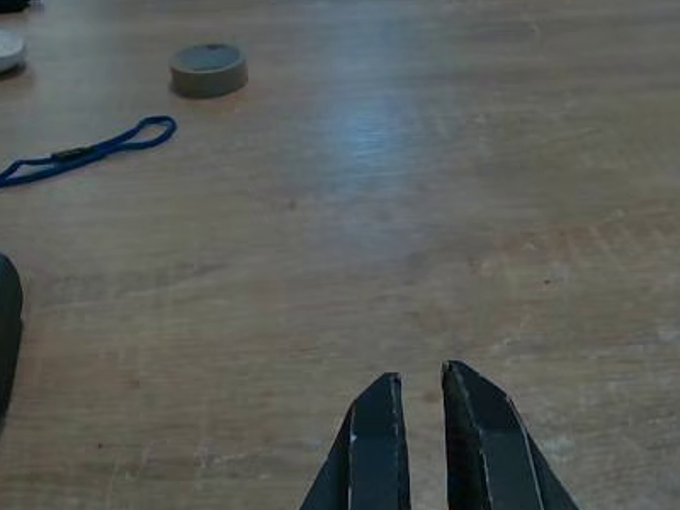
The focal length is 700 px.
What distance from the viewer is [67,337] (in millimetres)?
287

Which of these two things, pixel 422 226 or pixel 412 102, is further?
pixel 412 102

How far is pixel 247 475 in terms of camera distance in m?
0.230

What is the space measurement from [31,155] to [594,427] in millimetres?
337

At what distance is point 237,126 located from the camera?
435mm

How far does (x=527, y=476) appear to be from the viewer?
0.076m

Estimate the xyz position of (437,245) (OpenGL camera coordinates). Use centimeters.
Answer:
(4.6, 0.4, -33.0)

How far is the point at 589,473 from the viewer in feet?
0.738

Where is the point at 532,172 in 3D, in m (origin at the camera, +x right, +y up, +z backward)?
(0.105, 0.044, -0.382)

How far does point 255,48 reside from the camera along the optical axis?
0.535 meters

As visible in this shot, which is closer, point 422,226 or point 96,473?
point 96,473

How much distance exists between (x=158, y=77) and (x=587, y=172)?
0.292 metres

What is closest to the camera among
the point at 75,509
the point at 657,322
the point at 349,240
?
the point at 75,509

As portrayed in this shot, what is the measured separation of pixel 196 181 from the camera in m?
0.383

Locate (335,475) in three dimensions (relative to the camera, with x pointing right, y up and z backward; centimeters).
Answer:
(0.0, -2.7, -8.3)

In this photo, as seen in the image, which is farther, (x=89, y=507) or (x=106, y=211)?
(x=106, y=211)

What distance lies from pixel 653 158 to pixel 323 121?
0.191 metres

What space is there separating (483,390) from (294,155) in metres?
0.322

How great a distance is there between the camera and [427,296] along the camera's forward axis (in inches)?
11.83

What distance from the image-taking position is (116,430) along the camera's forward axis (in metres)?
0.247

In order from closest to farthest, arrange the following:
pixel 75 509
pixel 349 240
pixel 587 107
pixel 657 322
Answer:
pixel 75 509
pixel 657 322
pixel 349 240
pixel 587 107

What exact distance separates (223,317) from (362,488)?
0.728ft

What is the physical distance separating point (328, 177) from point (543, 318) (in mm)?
147
